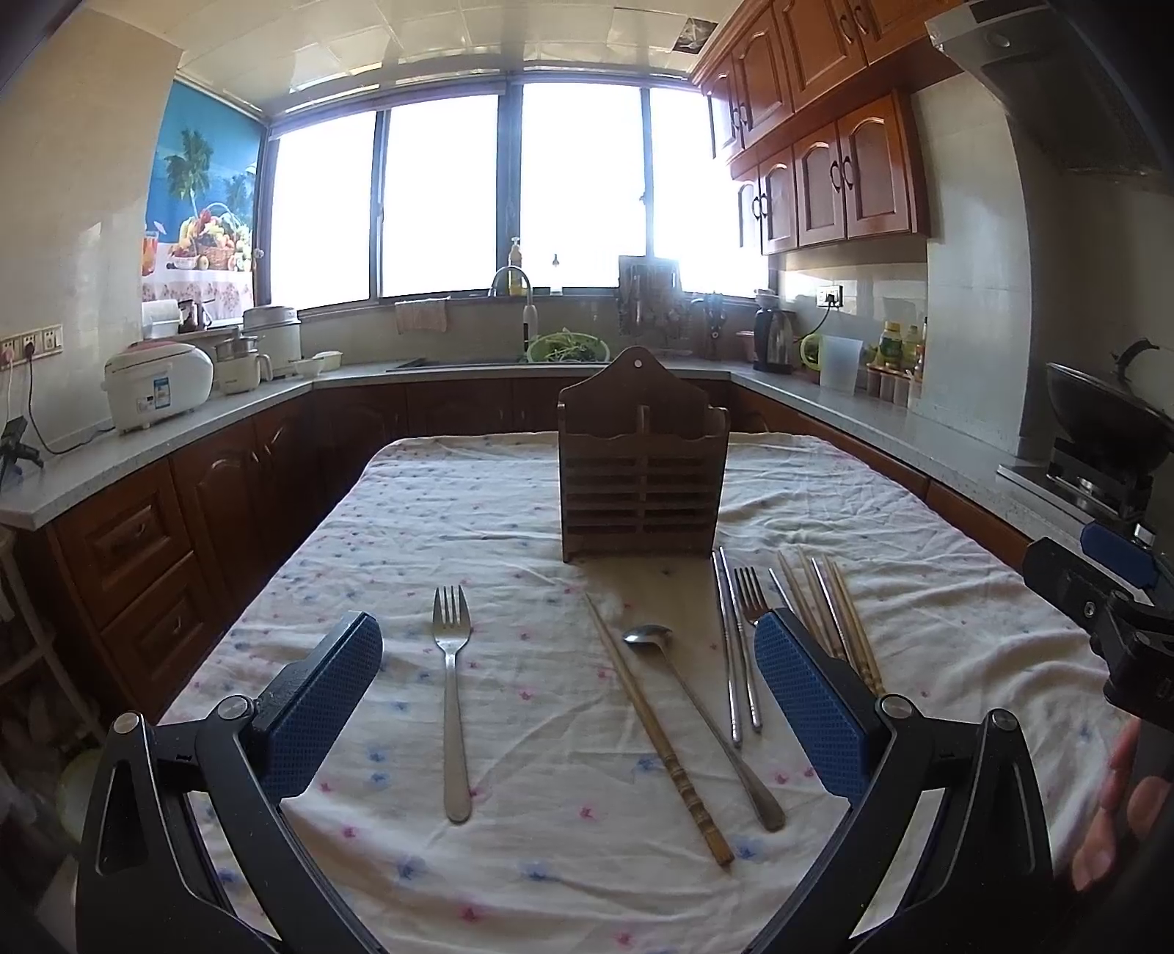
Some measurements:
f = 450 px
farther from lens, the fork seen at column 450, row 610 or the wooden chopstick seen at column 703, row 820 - the fork
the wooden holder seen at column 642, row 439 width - 5.6 in
